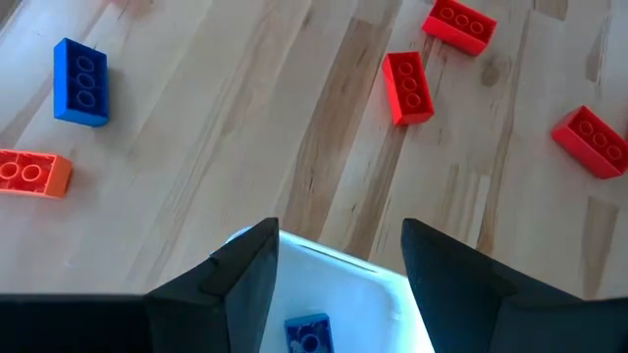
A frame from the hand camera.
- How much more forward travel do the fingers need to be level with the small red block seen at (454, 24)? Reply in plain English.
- The forward offset of the small red block seen at (454, 24) from the gripper's fingertips along the gripper's pointing direction is 24.4 cm.
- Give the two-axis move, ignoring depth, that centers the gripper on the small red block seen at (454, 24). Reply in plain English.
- Lining up the fingers on the small red block seen at (454, 24) means moving them 12.4 cm right and 9.3 cm up.
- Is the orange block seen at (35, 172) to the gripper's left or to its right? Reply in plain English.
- To bring the tool in line with the orange block seen at (35, 172), nudge it left.
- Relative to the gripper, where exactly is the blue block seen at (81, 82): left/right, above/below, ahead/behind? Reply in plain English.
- For the jaws to reach the blue block seen at (81, 82), they need to travel 20.6 cm left, 4.2 cm up and 17.6 cm forward.
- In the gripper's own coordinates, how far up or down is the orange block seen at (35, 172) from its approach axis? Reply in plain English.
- The TCP, moving up or down in the tool frame to center on the orange block seen at (35, 172), needs to go 2.3 cm down.
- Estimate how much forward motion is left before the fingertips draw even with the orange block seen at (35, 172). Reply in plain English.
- The approach depth from the fingertips to the orange block seen at (35, 172) is about 13.4 cm.
